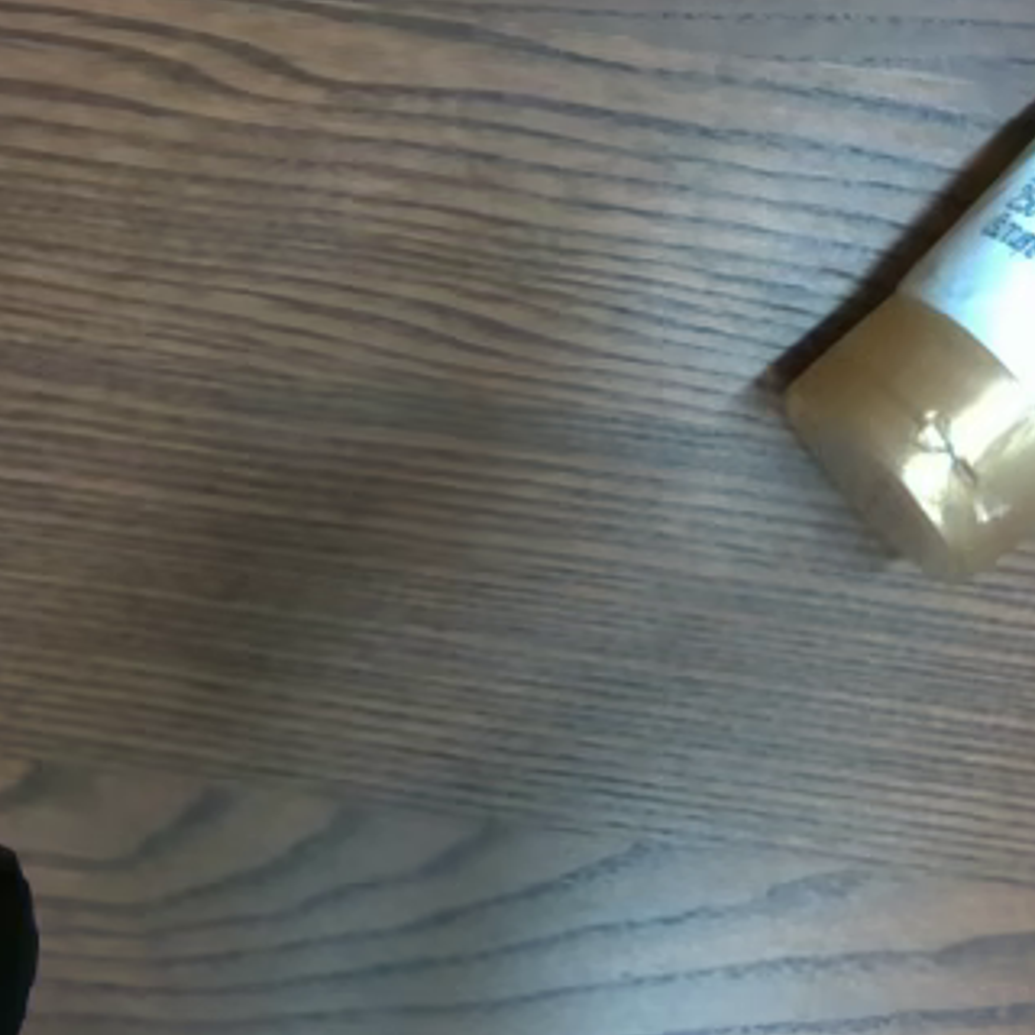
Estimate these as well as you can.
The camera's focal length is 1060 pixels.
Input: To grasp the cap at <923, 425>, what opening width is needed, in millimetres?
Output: 45 mm
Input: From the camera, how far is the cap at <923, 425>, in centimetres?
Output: 16.8 cm
